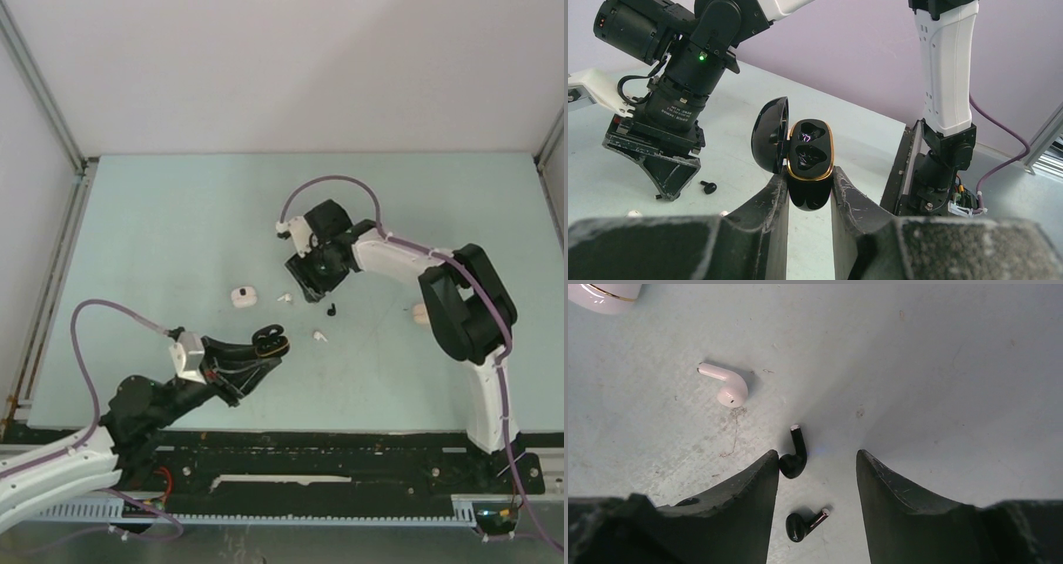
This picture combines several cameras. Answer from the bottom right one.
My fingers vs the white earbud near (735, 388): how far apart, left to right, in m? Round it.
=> 0.04 m left, more or less.
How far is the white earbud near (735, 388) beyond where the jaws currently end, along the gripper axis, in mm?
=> 17 mm along the approach axis.
